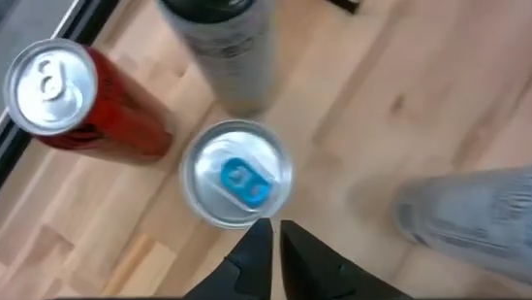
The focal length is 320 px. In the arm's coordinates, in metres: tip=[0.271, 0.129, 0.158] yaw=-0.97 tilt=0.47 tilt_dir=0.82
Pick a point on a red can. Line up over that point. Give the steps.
Red can: at (60, 98)
Going straight down, the gripper lands at: (281, 220)
Error right in the picture ≈ -0.116 m
Error up in the picture ≈ 0.069 m
Picture right, in the arm's axes = (cos(yaw), sin(yaw)) = (cos(-0.97), sin(-0.97)) = (0.565, -0.825)
Picture up, in the arm's axes = (-sin(yaw), cos(yaw)) = (0.825, 0.565)
Move = error right * picture right + error up * picture up = -0.116 * (0.565, -0.825) + 0.069 * (0.825, 0.565) = (-0.009, 0.135) m
Target = tip + move = (0.271, 0.129) + (-0.009, 0.135) = (0.262, 0.264) m
Distance to move = sqrt((-0.009)^2 + 0.135^2) = 0.135 m
Already lined up (within 0.02 m)? 0.135 >= 0.02, so no
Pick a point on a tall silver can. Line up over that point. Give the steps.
Tall silver can: at (476, 223)
Going straight down, the gripper lands at: (281, 220)
Error right in the picture ≈ 0.096 m
Error up in the picture ≈ 0.000 m
Picture right, in the arm's axes = (cos(yaw), sin(yaw)) = (cos(-0.97), sin(-0.97)) = (0.565, -0.825)
Picture up, in the arm's axes = (-sin(yaw), cos(yaw)) = (0.825, 0.565)
Move = error right * picture right + error up * picture up = 0.096 * (0.565, -0.825) + 0.000 * (0.825, 0.565) = (0.054, -0.079) m
Target = tip + move = (0.271, 0.129) + (0.054, -0.079) = (0.325, 0.050) m
Distance to move = sqrt(0.054^2 + (-0.079)^2) = 0.096 m
Already lined up (within 0.02 m)? 0.096 >= 0.02, so no
